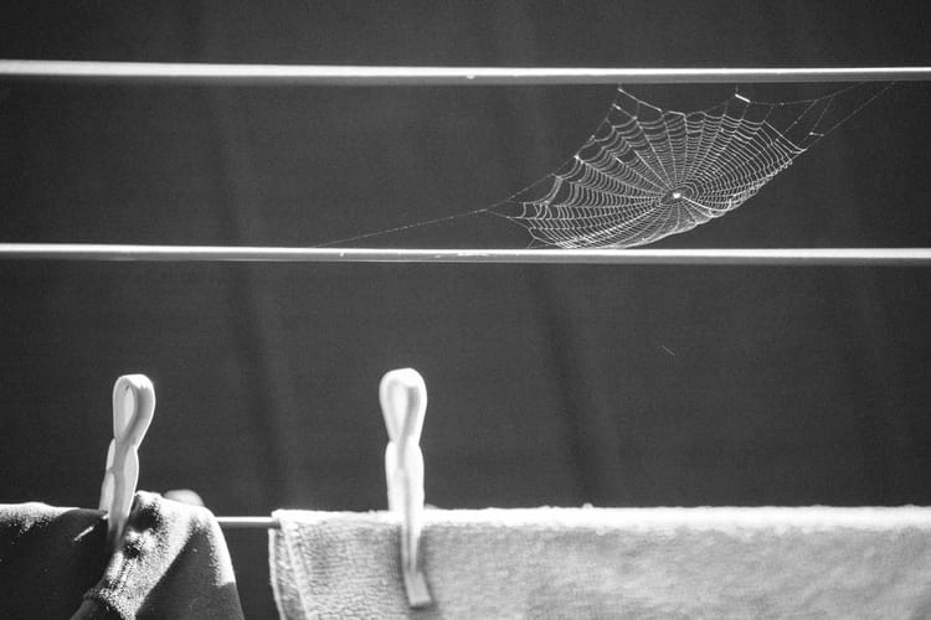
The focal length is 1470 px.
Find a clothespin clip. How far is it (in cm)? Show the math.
Location: (406, 470)
Endpoints: (399, 371), (416, 606)
Span in pixels = √((416 - 399)² + (606 - 371)²) = 236 px
Physical span ≈ 7.8 cm
Depth = focal length × physical span / span in pixels = 1470 × 7.8 / 236 = 48.6 cm
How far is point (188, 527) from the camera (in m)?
0.483
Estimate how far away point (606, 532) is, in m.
0.488
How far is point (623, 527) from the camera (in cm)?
48.8
